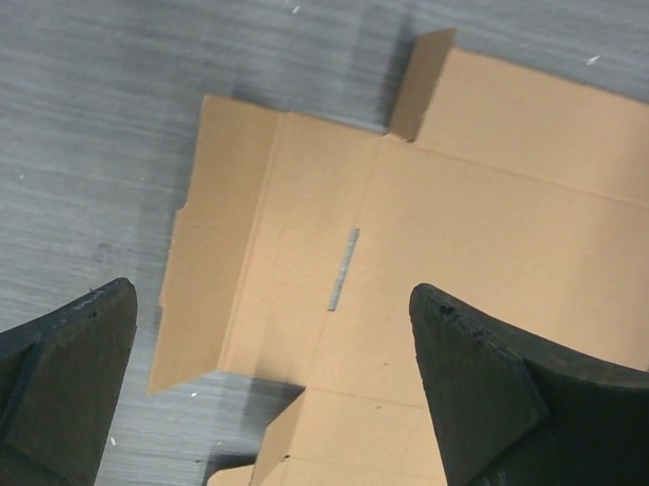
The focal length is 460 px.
Q: How big is the gap between the gripper tips and the box located at 533,196?
A: about 23.0 cm
